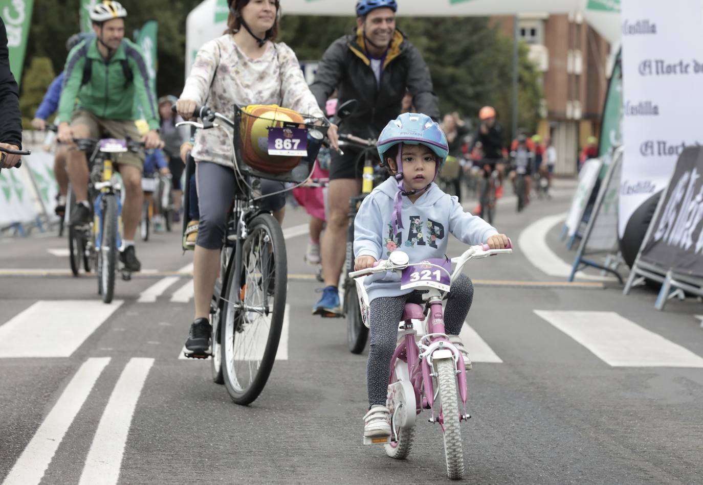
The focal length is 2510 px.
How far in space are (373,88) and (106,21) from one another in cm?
415

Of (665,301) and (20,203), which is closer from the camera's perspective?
(665,301)

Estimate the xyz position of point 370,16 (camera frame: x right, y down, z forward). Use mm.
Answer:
(116, -1374, 15211)

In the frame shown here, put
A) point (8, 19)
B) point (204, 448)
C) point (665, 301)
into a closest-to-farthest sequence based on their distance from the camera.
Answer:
point (204, 448) < point (665, 301) < point (8, 19)

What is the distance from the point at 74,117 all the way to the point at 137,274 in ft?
10.3

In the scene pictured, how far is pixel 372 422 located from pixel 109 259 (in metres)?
9.32

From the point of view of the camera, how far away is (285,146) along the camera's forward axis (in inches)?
452

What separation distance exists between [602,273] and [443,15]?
45.1 feet

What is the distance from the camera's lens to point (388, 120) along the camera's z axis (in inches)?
634

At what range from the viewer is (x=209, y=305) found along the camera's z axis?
12383 mm

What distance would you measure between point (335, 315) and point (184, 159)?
9.76ft

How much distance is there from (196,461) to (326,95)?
6216 millimetres

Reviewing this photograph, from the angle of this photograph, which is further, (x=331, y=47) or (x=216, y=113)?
(x=331, y=47)

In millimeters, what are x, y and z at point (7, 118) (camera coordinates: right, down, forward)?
(-1405, -509, 10266)

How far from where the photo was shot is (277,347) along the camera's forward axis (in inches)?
422

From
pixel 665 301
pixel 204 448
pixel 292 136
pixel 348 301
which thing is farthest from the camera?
pixel 665 301

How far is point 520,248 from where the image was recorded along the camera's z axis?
32.6m

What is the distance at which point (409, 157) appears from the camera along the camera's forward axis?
9.62 m

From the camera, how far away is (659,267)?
20953mm

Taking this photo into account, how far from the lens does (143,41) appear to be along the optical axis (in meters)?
48.6

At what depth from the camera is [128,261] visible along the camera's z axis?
19.5 m

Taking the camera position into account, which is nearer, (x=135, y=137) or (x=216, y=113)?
(x=216, y=113)

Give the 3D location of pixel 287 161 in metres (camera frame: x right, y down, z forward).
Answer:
(-0.30, -0.38, 11.66)
